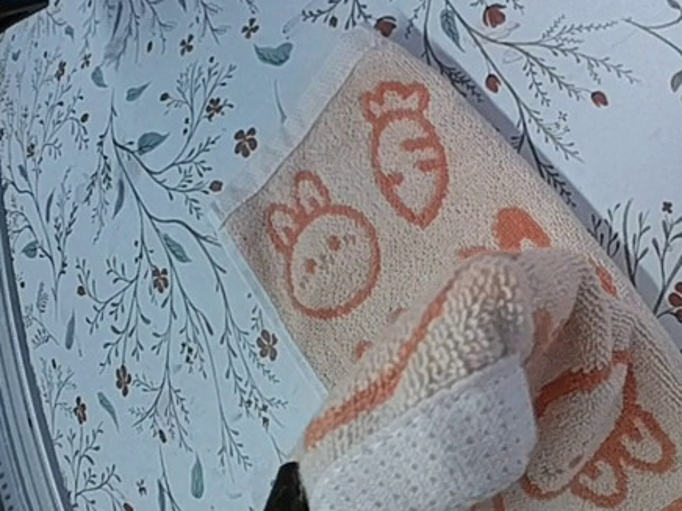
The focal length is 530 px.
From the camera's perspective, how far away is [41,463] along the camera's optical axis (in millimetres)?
368

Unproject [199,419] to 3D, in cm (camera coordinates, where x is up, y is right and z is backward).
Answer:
(-9.0, -7.5, -27.2)

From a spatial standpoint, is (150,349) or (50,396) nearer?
(150,349)

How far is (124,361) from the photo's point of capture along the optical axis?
1.021ft

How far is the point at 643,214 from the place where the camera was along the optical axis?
0.168 m

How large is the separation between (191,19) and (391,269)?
8.42 inches

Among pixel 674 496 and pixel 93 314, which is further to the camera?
pixel 93 314

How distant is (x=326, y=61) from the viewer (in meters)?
0.245

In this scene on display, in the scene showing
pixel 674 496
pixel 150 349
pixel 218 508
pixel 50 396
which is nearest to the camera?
pixel 674 496

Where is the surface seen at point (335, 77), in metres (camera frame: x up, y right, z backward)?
(0.083, -0.002, -0.239)

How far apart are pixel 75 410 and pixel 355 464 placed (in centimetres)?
33.9

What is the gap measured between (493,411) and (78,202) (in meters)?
0.360

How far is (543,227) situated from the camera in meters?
0.180

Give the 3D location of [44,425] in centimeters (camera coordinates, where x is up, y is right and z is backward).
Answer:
(-14.1, -23.3, -36.6)

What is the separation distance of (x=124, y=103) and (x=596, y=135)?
0.978 feet

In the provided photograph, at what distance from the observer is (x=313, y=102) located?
24.3 cm

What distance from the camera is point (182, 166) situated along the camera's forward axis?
11.67 inches

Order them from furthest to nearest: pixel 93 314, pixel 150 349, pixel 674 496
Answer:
pixel 93 314, pixel 150 349, pixel 674 496

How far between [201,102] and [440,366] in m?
0.259

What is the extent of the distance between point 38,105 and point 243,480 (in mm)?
375

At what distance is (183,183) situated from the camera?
0.294 m

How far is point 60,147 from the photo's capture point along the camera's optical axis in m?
0.383
